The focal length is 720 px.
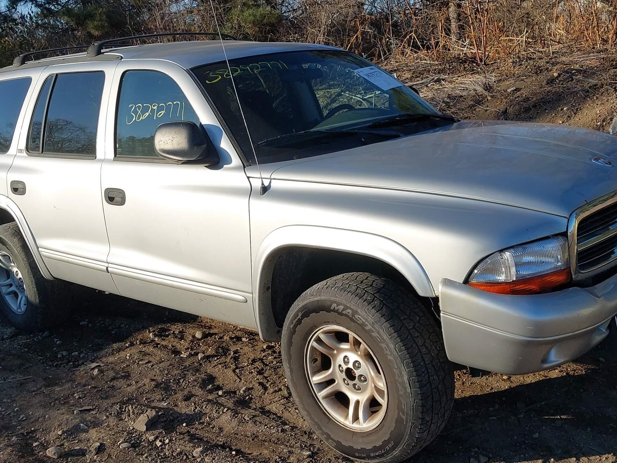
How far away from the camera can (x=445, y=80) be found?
33.5 ft

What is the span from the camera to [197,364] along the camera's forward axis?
473 centimetres

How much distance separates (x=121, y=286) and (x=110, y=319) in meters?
1.35

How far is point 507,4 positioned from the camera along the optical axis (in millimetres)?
10426

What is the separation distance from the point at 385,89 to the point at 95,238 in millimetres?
2043

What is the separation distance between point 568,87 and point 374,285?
6.59 m

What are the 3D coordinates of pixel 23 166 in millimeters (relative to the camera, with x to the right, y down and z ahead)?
(-1950, -445, 5002)

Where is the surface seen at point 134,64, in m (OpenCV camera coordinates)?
(-1.04, -1.00, 4.33)

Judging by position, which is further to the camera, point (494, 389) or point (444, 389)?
point (494, 389)

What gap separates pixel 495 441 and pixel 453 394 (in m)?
0.57

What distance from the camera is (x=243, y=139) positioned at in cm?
377

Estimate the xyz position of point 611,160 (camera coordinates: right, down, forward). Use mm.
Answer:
(1458, -344, 3405)

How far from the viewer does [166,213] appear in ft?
13.0

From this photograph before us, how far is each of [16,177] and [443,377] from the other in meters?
3.42

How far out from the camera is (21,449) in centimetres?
383

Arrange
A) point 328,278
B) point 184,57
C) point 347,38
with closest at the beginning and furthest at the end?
point 328,278 → point 184,57 → point 347,38

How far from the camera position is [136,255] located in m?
4.25

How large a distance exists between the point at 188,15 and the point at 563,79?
8.79 metres

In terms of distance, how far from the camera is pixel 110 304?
239 inches

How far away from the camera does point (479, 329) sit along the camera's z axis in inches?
113

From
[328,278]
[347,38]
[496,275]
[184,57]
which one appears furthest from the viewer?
[347,38]

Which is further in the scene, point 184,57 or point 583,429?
point 184,57

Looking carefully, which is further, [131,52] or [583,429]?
[131,52]
